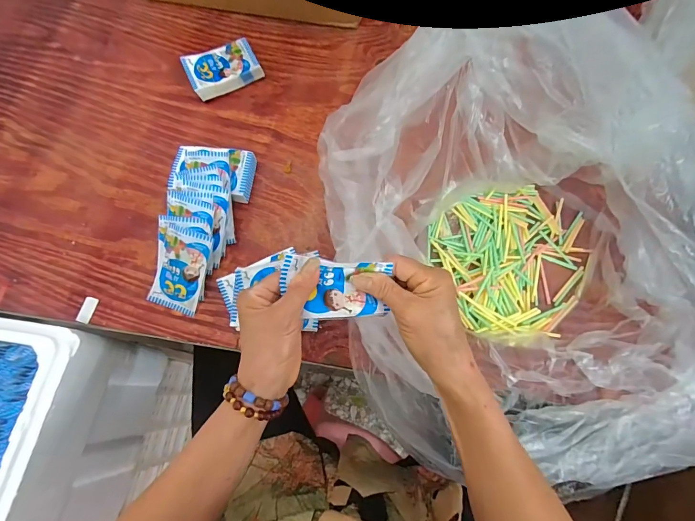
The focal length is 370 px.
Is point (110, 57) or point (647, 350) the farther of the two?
point (110, 57)

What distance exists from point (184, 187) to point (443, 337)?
0.370 m

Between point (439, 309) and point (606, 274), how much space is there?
0.265m

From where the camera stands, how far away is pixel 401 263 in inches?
12.85

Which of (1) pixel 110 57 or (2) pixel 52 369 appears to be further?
(1) pixel 110 57

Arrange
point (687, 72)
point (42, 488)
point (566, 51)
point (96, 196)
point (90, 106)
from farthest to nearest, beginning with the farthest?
point (90, 106)
point (96, 196)
point (42, 488)
point (687, 72)
point (566, 51)

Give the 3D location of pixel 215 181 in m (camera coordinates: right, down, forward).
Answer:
(-0.170, -0.103, 0.471)

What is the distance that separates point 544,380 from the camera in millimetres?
393

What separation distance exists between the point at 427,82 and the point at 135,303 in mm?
441

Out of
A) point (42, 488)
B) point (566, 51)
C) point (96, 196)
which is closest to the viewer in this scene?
point (566, 51)

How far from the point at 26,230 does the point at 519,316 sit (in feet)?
2.178

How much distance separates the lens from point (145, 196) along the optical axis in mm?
523

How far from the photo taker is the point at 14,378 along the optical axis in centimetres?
53.9

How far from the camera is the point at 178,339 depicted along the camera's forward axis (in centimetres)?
45.1

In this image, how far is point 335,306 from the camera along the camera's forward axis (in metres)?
0.326

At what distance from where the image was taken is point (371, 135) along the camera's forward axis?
40.5 cm

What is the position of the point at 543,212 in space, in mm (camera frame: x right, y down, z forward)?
(262, -65, 486)

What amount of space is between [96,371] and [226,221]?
0.258 m

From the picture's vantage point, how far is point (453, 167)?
43.6 cm

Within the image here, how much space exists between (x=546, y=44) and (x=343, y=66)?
34.1cm

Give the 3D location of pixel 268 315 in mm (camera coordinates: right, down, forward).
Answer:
(-69, 48, 320)

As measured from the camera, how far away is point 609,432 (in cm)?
36.7

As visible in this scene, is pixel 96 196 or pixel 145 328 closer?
pixel 145 328
